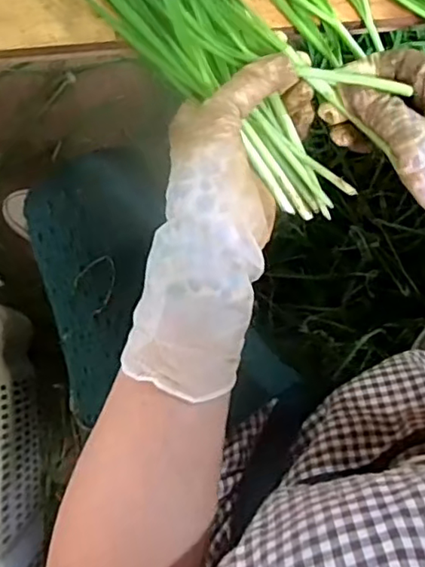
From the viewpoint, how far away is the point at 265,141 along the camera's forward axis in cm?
33.7

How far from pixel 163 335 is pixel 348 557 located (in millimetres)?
129

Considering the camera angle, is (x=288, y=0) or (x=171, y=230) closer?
(x=171, y=230)

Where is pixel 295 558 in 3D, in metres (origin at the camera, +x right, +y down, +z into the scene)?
(0.035, 0.109, 0.271)

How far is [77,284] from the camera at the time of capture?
19.16 inches

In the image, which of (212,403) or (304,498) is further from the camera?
(212,403)

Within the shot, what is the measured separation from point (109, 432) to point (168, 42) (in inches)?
8.82

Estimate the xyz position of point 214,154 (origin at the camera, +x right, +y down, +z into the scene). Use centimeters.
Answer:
(0.1, -6.9, 30.6)

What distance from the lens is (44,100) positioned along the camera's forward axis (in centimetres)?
98.5

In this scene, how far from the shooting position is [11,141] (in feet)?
3.228

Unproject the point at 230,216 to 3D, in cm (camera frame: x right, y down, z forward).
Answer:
(1.0, -3.8, 31.6)

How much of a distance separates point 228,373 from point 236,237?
0.253ft

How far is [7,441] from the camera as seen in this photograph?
77.6 centimetres

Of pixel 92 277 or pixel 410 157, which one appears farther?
pixel 92 277

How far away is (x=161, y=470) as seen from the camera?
33.3cm

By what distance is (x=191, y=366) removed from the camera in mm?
330

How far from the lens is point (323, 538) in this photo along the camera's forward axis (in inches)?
10.77

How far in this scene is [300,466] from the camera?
0.444 metres

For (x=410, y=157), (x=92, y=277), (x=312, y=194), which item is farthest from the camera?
(x=92, y=277)

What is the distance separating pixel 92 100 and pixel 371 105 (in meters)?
0.790

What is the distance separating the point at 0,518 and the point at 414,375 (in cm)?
50.5

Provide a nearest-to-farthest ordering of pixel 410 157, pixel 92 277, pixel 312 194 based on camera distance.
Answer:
pixel 410 157 < pixel 312 194 < pixel 92 277

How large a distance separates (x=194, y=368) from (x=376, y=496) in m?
0.106
